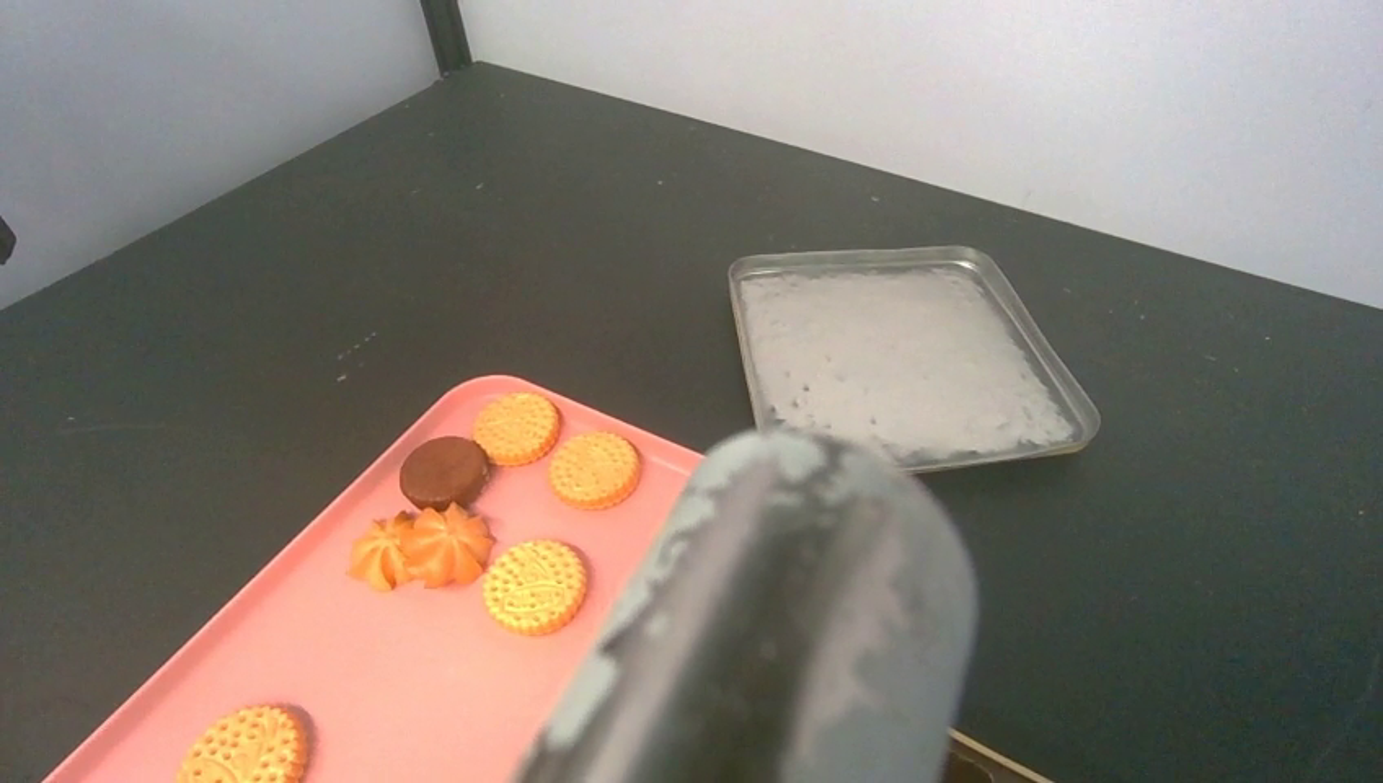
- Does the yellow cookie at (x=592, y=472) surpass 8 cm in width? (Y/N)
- N
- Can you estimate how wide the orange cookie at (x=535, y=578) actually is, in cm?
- 4.8 cm, roughly.
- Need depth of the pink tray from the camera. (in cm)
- About 30.6 cm from the camera.
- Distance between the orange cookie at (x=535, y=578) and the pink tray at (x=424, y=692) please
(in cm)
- Roughly 6.6 cm.
